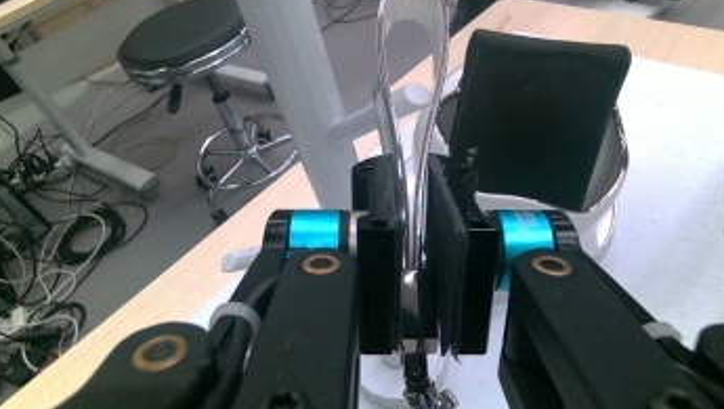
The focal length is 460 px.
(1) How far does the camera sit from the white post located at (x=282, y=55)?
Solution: Depth: 14.1 cm.
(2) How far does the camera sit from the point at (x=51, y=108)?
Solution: Depth: 144.3 cm.
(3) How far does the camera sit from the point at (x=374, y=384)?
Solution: Depth: 26.9 cm.
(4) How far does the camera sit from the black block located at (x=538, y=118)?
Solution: Depth: 26.4 cm.
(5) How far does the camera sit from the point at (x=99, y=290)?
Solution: Depth: 125.0 cm.
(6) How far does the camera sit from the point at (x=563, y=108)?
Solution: Depth: 26.1 cm.
